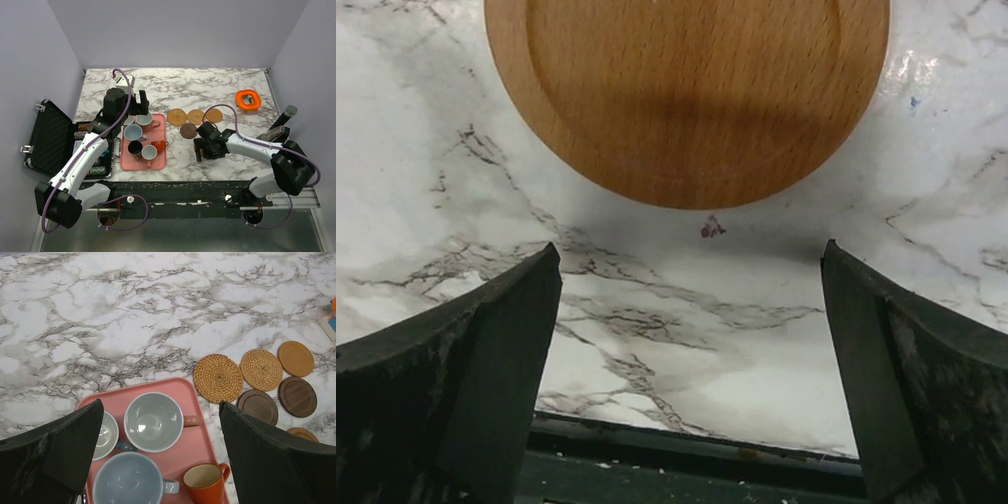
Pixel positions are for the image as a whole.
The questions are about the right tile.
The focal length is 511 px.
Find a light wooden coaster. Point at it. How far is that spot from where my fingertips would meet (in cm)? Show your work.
Where the fingertips would meet: at (690, 263), depth ≈ 14.9 cm
Light wooden coaster: at (686, 31), depth ≈ 11.3 cm
Forward = object depth - fingertip depth = 11.3 - 14.9 = -3.6 cm
Right of the fingertips ≈ 0.1 cm
Down from the fingertips ≈ -5.6 cm
Total distance = √(forward² + right² + down²) = √((-3.6)² + 0.1² + (-5.6)²) = 6.7 cm
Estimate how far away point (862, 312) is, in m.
0.111
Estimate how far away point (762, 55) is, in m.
0.115
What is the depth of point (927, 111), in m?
0.126
